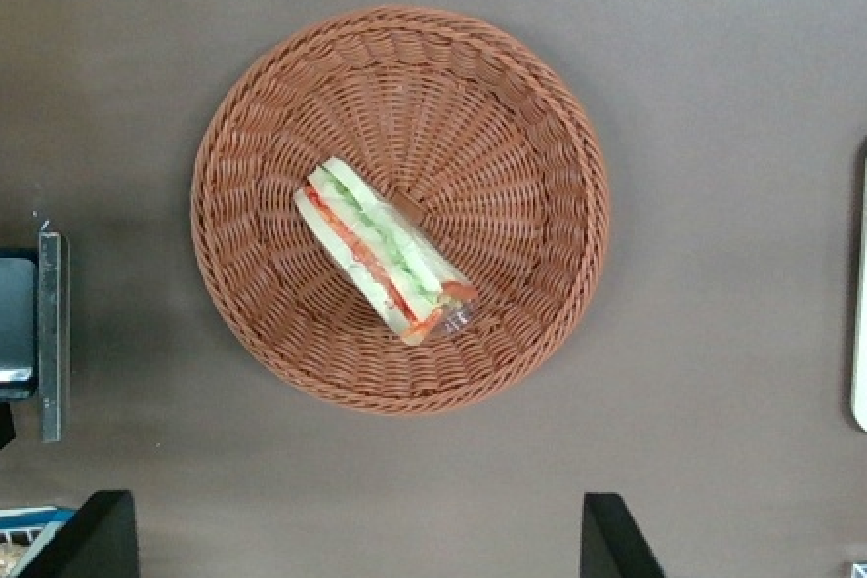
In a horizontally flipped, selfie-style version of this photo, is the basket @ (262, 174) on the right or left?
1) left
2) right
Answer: 2
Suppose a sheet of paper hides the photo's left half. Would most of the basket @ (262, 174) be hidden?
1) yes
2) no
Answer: 1
